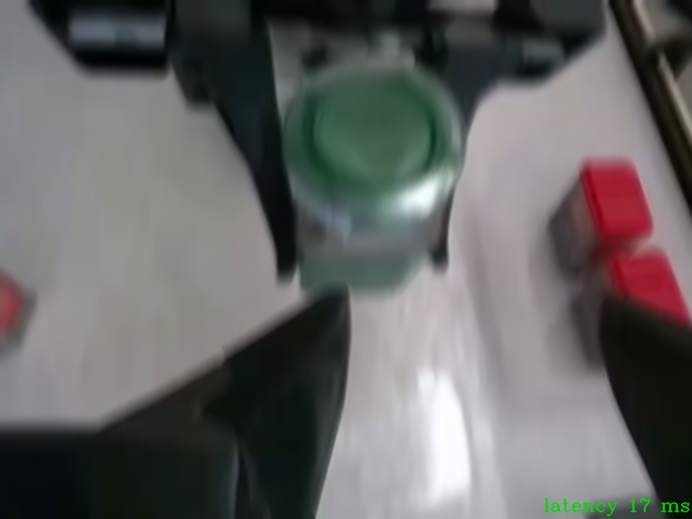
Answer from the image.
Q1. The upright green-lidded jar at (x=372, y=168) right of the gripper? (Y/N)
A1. N

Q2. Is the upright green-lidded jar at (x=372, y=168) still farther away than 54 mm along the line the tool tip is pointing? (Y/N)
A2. N

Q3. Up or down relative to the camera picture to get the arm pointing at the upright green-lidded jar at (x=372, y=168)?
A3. up

